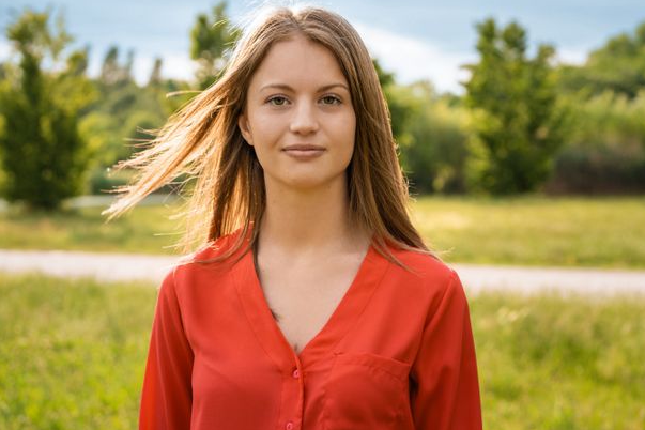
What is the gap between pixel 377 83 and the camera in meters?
1.80

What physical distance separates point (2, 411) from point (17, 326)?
75.6 inches

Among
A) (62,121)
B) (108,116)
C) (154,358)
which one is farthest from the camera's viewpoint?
(108,116)

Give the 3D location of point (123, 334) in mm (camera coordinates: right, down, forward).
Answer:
(-1629, 976, 5668)

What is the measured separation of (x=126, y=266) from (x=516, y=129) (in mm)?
23794

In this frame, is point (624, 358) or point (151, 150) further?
point (624, 358)

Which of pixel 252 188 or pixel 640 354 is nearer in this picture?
pixel 252 188

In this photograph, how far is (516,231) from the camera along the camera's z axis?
13.0m

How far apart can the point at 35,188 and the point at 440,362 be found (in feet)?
61.6

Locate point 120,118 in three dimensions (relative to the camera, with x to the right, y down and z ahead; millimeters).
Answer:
(-13816, -6616, 47273)

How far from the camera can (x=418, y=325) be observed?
1.65 meters

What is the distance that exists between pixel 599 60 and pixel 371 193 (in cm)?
6769

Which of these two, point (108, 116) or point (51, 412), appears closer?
point (51, 412)

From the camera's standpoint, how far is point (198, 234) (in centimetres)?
221

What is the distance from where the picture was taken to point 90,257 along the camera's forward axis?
1010 centimetres

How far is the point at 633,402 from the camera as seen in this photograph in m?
4.17

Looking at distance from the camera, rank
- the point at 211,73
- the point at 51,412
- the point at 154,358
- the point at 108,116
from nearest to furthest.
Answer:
the point at 154,358
the point at 51,412
the point at 211,73
the point at 108,116

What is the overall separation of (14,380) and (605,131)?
116 ft

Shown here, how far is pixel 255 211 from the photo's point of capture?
2.01 meters

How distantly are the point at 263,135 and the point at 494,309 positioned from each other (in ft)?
15.8

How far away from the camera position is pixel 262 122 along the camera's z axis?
1748 millimetres

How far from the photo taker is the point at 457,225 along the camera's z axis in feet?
47.5

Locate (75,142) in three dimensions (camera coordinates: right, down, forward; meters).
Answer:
(-6.83, -2.00, 19.12)
